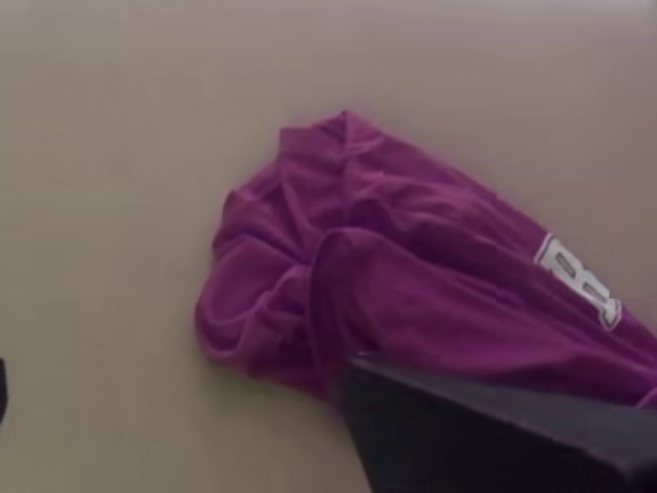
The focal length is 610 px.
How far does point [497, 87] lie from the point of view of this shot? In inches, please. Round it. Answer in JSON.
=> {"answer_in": 22}
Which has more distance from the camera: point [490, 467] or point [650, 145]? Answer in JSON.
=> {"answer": "point [650, 145]"}
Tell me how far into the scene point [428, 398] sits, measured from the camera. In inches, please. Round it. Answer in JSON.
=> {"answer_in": 3}
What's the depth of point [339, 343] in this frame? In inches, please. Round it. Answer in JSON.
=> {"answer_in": 14}
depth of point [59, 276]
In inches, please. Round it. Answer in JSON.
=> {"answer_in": 13}
